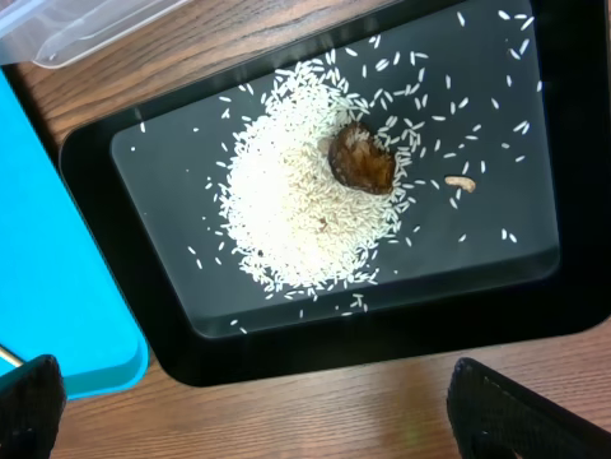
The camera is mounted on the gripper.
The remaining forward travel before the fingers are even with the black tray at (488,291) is 148 mm.
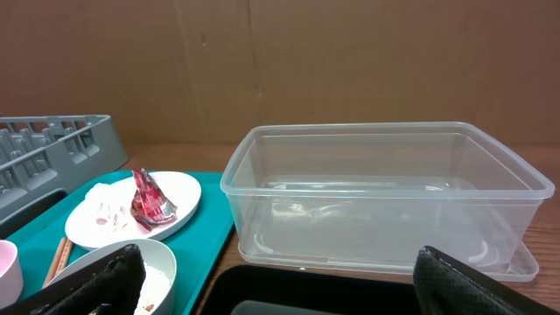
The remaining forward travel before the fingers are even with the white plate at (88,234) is 226 mm.
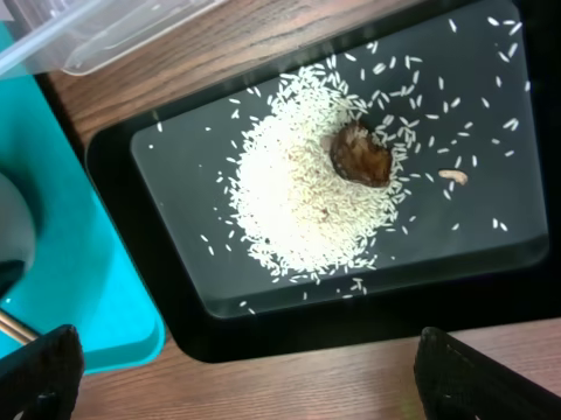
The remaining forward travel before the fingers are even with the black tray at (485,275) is 140 mm.
